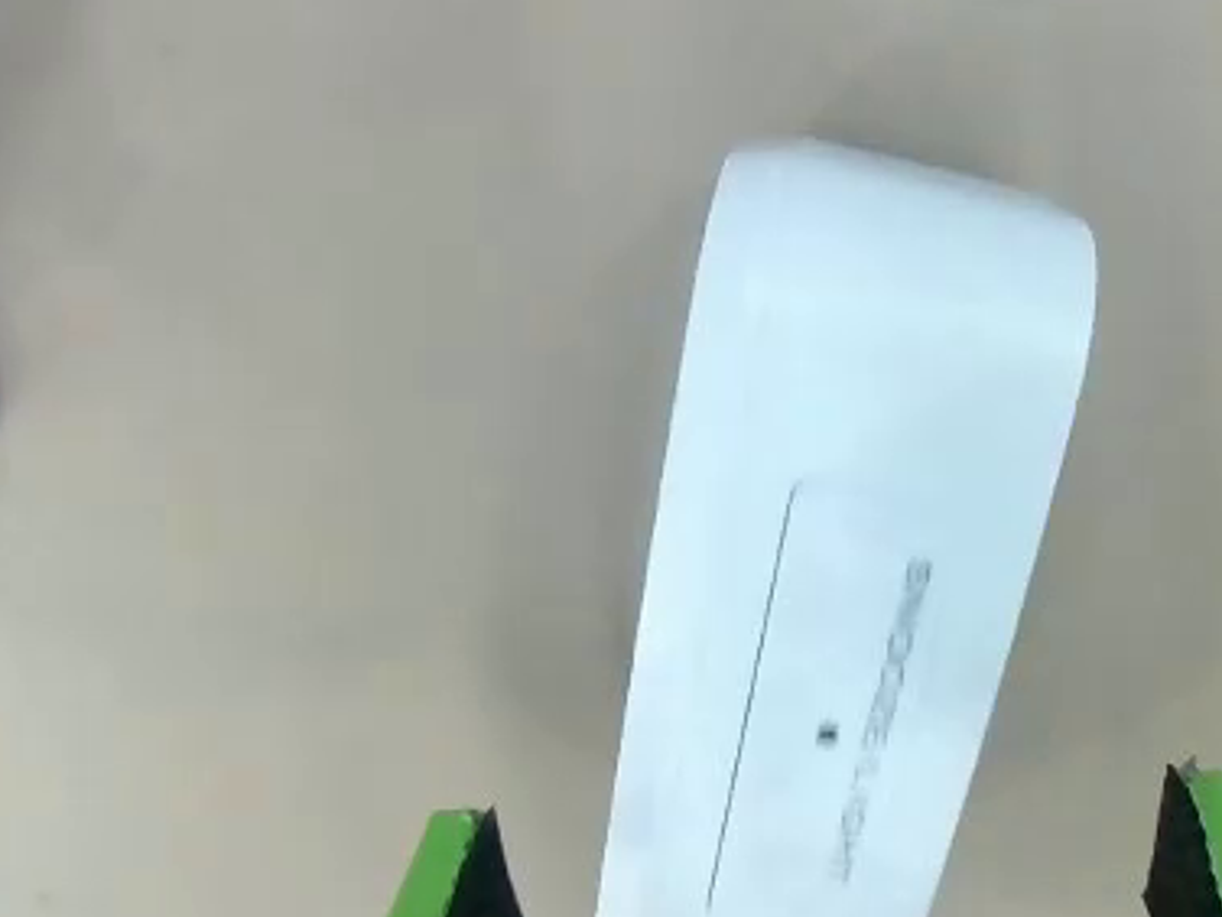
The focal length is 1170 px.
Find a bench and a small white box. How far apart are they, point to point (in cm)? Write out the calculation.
Bench: pixel (349, 66), depth ≈ 19.9 cm
Small white box: pixel (849, 599), depth ≈ 14.2 cm
Offset in the image plane ≈ 12.8 cm
Depth offset = 19.9 − 14.2 = 5.7 cm
Straight-line distance = √(offset in the image plane² + depth offset²) = √(12.8² + 5.7²) = 14.0 cm
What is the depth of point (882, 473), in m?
0.137
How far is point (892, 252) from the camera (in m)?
0.133
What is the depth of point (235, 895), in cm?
26.7
